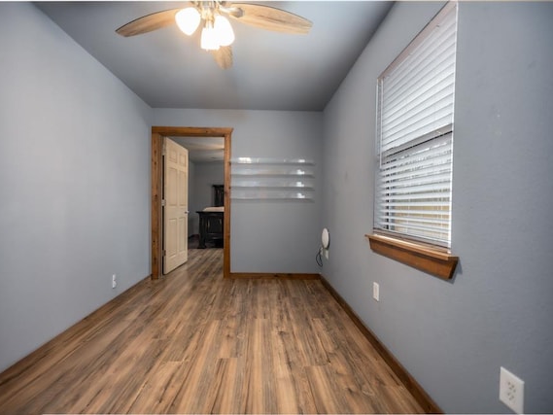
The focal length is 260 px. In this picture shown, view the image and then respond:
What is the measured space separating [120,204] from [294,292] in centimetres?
215

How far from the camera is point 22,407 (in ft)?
4.02

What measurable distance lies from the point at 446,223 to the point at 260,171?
263 centimetres

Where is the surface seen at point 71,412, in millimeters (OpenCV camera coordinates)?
(-980, 977, 1200)

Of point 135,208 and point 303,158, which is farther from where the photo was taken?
point 303,158

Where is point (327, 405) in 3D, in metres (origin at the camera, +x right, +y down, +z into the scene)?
(0.25, 0.98, 1.29)

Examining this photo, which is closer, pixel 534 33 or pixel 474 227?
pixel 534 33

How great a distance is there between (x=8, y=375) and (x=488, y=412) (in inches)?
92.1

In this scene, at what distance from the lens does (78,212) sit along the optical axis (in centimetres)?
202

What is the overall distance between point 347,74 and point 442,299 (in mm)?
2206

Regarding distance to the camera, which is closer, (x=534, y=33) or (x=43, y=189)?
(x=534, y=33)

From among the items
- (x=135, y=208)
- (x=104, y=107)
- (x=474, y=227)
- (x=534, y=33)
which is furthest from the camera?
(x=135, y=208)

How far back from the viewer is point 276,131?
3574 millimetres

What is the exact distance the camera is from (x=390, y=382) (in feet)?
4.84

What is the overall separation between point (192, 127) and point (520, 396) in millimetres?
3645

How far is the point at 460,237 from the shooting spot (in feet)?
3.53

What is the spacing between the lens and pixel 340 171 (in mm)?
2751

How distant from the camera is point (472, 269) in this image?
3.31ft

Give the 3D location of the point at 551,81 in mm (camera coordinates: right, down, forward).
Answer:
(787, -363, 769)

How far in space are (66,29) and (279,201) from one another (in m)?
2.66

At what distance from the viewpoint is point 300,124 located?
360 cm

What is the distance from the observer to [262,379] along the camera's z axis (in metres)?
1.46

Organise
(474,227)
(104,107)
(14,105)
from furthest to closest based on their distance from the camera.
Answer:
(104,107)
(14,105)
(474,227)
